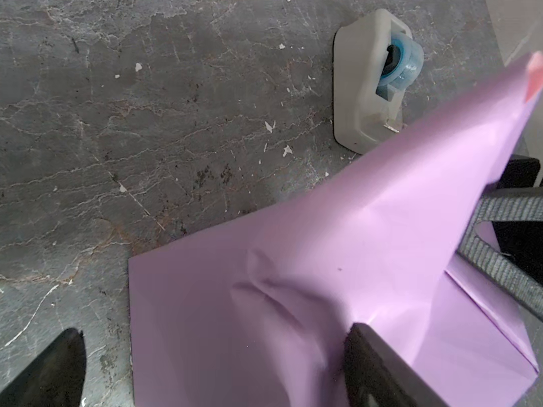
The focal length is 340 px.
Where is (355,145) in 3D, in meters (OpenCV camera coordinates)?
(0.074, -0.051, 0.318)

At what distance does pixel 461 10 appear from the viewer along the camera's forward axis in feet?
1.751

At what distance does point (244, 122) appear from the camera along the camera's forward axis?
0.840ft

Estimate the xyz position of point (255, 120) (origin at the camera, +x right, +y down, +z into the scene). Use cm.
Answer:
(-1.4, -6.3, 26.3)

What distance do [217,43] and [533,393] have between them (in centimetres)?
51.3

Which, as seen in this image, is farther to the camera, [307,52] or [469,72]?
[469,72]

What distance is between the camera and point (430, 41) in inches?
18.07

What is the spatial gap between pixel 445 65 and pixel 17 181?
1.669ft

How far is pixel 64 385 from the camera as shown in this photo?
0.086 meters

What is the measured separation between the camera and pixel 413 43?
0.989 feet

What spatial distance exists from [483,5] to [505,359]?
2.057 ft

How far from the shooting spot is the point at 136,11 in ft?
0.679

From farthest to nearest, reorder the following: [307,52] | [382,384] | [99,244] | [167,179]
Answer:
1. [307,52]
2. [167,179]
3. [99,244]
4. [382,384]

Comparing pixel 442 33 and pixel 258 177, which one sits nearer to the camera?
pixel 258 177

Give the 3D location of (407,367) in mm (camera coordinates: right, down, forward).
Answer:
(27, 31, 80)

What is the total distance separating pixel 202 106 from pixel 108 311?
13.9cm

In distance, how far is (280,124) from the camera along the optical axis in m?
0.279

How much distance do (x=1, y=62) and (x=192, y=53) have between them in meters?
0.122

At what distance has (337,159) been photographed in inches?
12.49

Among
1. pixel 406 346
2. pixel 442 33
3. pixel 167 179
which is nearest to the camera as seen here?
pixel 406 346

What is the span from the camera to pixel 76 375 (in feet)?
0.305

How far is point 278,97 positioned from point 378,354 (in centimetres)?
23.0
